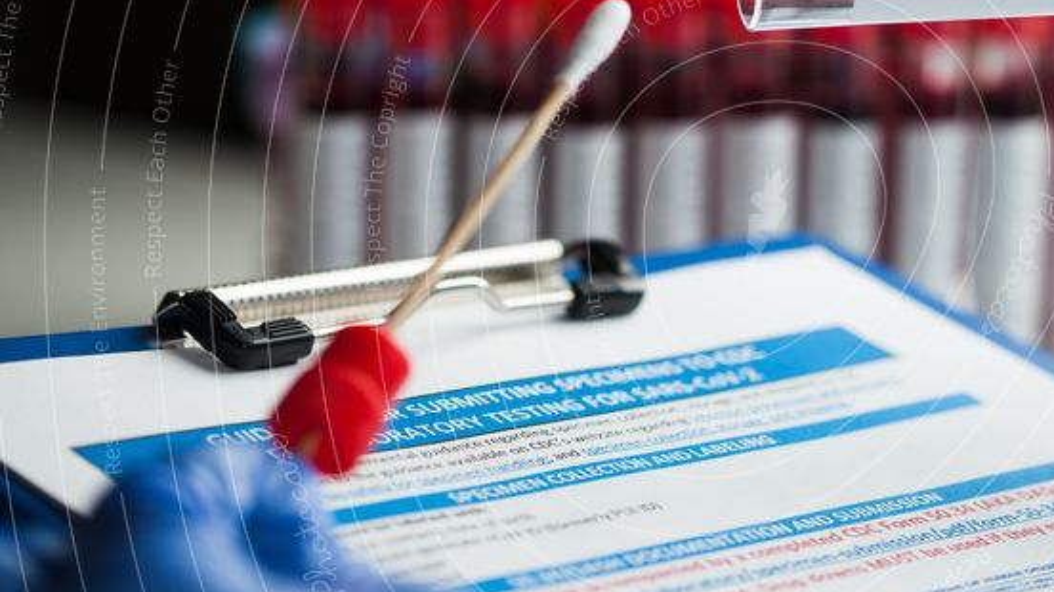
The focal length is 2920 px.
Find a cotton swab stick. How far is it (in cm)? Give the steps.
Position in the image: (371, 350)
Edge pixels: (302, 453), (623, 2)
Apparent size = sqrt((623 - 302)**2 + (453 - 2)**2) = 554 px
Real size ~ 6.5 cm
Depth = focal length * real size / apparent size = 2920 * 6.5 / 554 = 34.3 cm
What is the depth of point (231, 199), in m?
0.669
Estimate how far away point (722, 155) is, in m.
0.558
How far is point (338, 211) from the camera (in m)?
0.538
